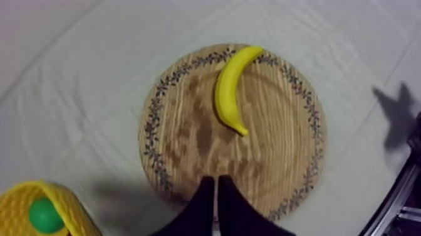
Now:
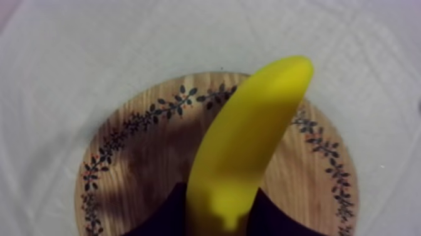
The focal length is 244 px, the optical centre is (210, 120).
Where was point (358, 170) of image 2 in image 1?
[326, 116]
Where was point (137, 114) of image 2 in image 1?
[201, 58]
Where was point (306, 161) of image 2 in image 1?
[291, 99]
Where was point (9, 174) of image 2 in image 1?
[88, 87]
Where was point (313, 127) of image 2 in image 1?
[297, 81]
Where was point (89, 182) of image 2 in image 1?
[160, 91]
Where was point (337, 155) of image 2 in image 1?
[311, 100]
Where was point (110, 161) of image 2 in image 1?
[178, 80]
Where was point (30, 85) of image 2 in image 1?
[127, 34]
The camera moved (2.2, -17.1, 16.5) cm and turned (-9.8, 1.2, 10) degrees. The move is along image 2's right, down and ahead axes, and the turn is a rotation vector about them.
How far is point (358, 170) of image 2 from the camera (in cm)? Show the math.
Same point in image 1: (326, 116)
Lens distortion: too large to triangulate
Depth by eye ≈ 23.9 cm
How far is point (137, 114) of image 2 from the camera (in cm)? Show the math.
Same point in image 1: (201, 58)
Lens distortion: small
Without the rotation = (201, 58) rotated by (9.8, -1.2, -10) degrees = (180, 14)
Disparity in y = 14 - 114 = -100 px
Pixels from centre = 14 - 120 = -106 px
Depth = (focal length · move down - pixels from centre · move ahead) / disparity = (244 · (-17.1) - (-106) · 16.5) / (-100) = (-4172.4 - (-1749)) / (-100) = -2423.4 / (-100) = 24.2 cm
